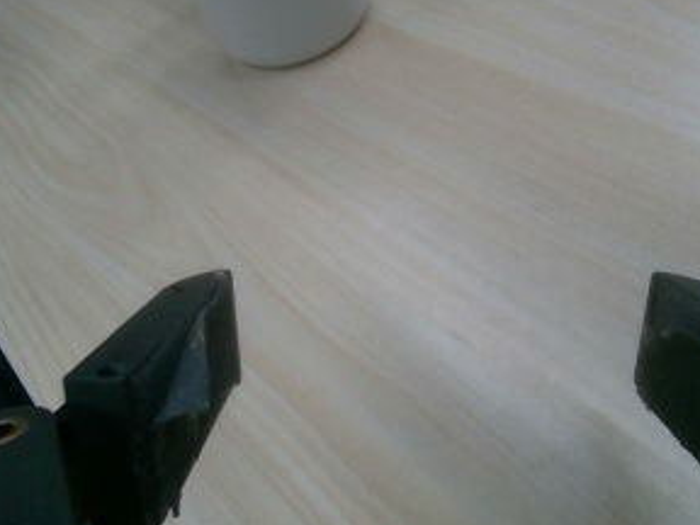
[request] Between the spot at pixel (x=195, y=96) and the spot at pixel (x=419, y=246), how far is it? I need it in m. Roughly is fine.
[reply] The distance is about 0.13 m.
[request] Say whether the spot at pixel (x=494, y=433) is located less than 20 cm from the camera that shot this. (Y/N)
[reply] Y
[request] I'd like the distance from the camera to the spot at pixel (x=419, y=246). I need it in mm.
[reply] It's roughly 162 mm from the lens.
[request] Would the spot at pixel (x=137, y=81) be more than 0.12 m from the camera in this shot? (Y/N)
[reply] Y
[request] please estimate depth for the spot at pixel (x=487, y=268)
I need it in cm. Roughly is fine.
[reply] Maybe 15 cm.
